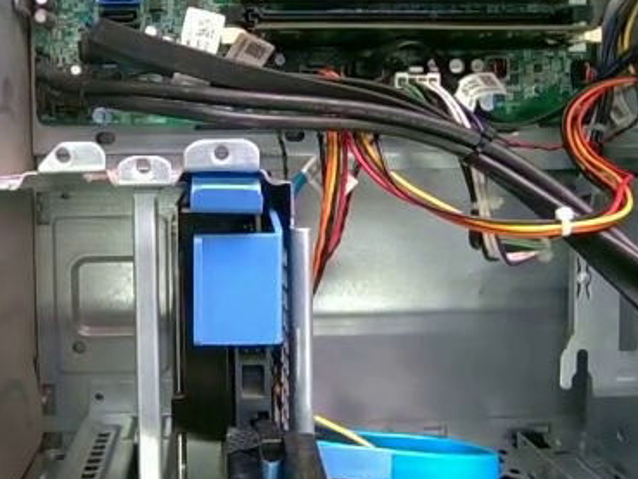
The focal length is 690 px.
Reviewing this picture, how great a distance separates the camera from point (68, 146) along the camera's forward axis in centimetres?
14.8

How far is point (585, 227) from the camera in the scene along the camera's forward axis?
230 mm

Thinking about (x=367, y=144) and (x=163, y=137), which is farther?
(x=163, y=137)

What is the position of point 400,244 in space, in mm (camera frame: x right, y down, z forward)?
(37, 2, 326)

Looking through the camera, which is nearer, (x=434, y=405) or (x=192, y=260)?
(x=192, y=260)

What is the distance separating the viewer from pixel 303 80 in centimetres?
22.7

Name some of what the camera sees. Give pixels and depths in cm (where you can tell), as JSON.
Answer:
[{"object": "disk", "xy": [237, 286], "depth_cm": 15.8}, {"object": "blue flat cable", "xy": [410, 467]}]

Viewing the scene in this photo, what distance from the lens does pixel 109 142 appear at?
0.289 metres

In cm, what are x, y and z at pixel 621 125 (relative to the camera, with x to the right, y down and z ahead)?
(12.6, -4.8, 30.1)

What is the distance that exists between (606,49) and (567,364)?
0.134 m

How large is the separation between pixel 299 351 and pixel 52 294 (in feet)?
0.567

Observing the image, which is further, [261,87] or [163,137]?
[163,137]

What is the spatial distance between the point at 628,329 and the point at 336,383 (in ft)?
0.407

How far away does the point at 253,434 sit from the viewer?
16.5 centimetres

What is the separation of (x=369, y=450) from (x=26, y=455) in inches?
6.59

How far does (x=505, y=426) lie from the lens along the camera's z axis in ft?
1.124

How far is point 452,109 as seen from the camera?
10.33 inches

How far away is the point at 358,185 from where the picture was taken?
32.0 centimetres
